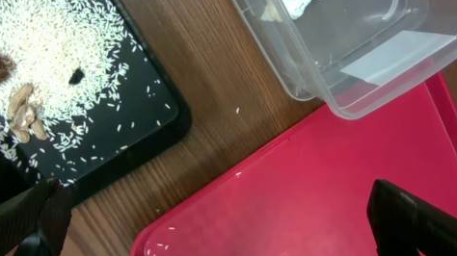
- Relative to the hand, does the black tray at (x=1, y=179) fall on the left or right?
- left
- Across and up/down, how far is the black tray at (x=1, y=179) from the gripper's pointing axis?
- left 20.7 centimeters / down 13.7 centimeters
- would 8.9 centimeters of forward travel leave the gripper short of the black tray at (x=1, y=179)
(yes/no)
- yes
